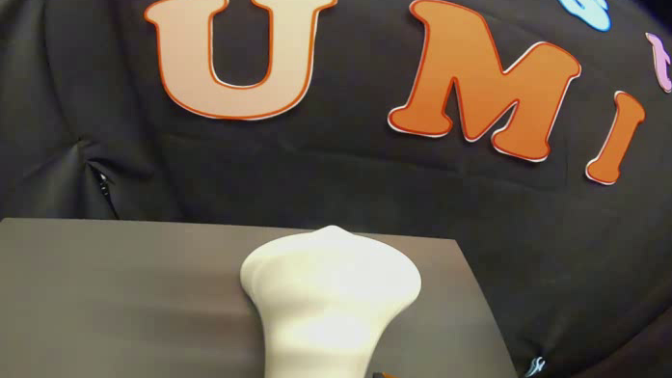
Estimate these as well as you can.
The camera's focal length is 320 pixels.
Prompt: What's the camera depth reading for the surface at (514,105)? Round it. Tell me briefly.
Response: 0.55 m or so.

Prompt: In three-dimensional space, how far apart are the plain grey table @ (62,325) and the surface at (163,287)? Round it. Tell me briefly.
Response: Around 0.09 m, point to point.

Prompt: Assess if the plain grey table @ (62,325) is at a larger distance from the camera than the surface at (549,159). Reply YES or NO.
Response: NO

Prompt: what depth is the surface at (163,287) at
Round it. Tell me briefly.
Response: About 0.20 m.

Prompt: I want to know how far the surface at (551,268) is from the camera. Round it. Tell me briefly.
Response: That's 0.72 m.

